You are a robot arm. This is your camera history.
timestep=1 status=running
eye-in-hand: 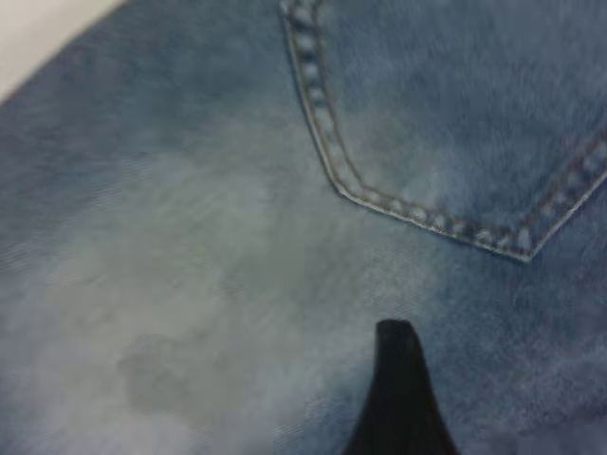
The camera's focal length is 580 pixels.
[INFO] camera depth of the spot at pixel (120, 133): 21.0 centimetres
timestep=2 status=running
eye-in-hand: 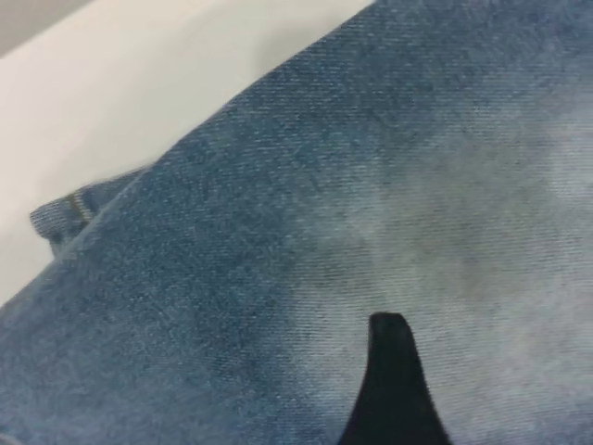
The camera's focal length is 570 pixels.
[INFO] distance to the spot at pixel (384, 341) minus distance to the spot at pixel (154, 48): -9.4 centimetres
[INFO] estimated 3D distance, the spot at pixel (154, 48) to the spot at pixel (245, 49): 3.3 centimetres
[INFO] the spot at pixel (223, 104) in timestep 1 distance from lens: 21.7 centimetres
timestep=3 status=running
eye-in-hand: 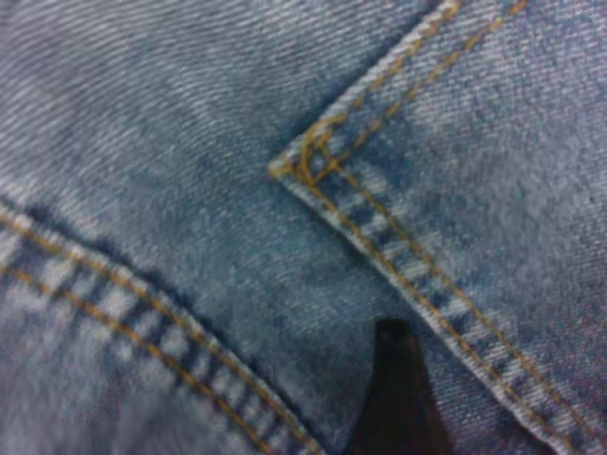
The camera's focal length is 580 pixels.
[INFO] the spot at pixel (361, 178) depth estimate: 12.2 centimetres
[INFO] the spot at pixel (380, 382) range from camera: 9.9 centimetres
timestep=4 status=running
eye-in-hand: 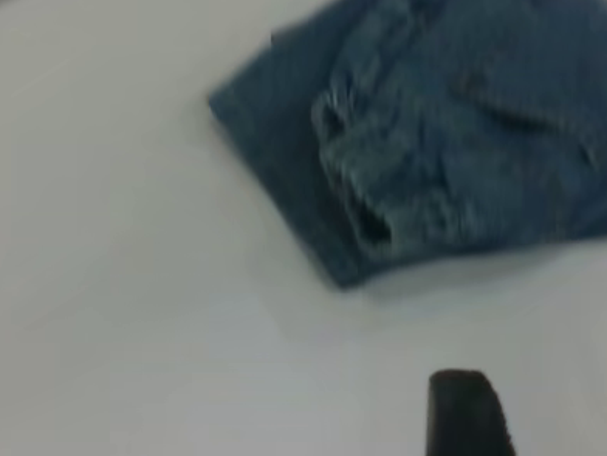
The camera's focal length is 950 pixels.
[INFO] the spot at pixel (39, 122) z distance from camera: 65.7 centimetres
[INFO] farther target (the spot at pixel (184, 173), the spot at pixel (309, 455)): the spot at pixel (184, 173)
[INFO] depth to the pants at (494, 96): 59.0 centimetres
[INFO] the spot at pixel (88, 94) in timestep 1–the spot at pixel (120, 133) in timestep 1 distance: 1.7 centimetres
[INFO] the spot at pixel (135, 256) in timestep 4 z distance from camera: 61.1 centimetres
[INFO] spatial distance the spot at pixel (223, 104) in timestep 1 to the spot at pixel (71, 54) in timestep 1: 5.4 centimetres
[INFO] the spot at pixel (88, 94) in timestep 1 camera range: 20.6 centimetres
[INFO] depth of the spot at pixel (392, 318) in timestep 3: 12.5 centimetres
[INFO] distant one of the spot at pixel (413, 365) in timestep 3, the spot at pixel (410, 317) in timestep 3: the spot at pixel (410, 317) in timestep 3
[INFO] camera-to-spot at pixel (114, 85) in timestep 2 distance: 20.6 centimetres
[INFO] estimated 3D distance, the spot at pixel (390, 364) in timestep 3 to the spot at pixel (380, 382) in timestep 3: 0.6 centimetres
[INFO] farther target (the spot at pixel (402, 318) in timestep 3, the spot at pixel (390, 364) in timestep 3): the spot at pixel (402, 318) in timestep 3
